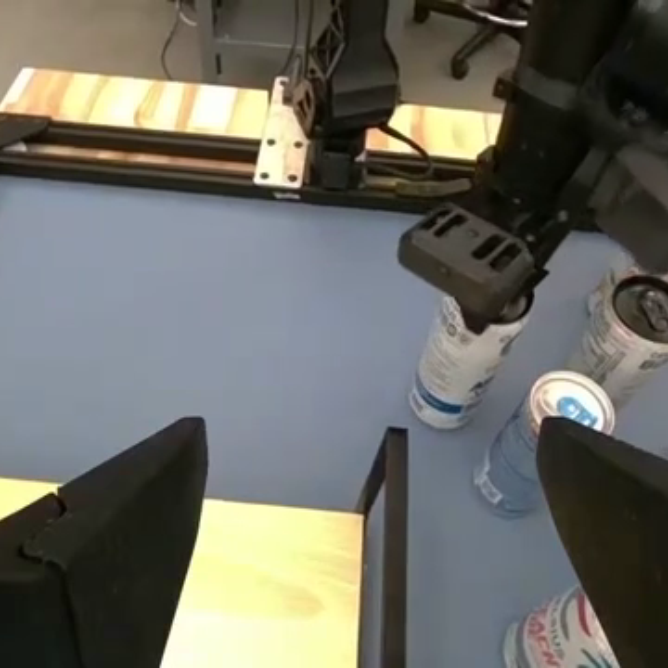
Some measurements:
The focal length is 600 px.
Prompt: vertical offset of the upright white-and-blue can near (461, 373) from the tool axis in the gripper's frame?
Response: 120 millimeters down

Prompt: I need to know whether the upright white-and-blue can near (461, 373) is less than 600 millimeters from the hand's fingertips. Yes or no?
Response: Yes

